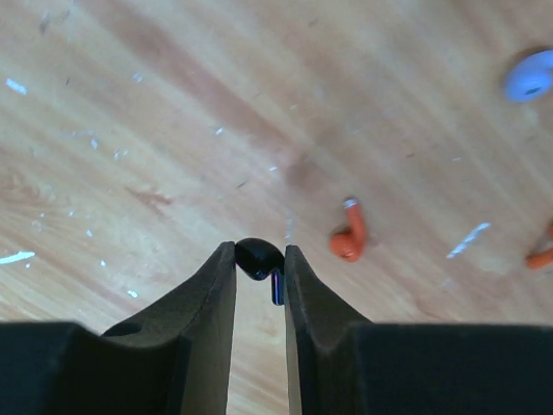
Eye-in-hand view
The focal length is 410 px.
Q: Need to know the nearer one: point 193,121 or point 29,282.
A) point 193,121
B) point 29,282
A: A
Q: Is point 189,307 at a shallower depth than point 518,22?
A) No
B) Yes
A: B
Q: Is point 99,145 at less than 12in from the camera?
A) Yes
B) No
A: A
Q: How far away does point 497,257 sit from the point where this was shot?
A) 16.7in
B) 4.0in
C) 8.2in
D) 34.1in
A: C
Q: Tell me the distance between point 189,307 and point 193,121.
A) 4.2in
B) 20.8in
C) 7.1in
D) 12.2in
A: A
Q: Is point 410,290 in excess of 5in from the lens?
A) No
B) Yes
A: B
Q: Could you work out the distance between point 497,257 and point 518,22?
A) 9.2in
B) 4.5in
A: B
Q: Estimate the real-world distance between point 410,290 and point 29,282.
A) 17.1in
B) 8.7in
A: B
